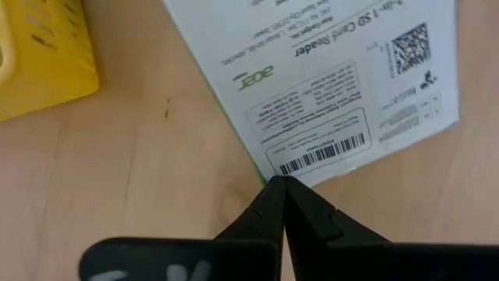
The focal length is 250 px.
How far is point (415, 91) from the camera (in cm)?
10.6
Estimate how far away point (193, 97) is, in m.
0.132
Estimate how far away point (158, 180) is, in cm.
13.4
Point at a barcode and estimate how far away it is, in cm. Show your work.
Pixel: (341, 147)
Endpoints: (280, 170), (364, 138)
Span in pixels = √((364 - 280)² + (170 - 138)²) = 90 px
Physical span ≈ 3.9 cm
Depth = focal length × physical span / span in pixels = 250 × 3.9 / 90 = 10.8 cm
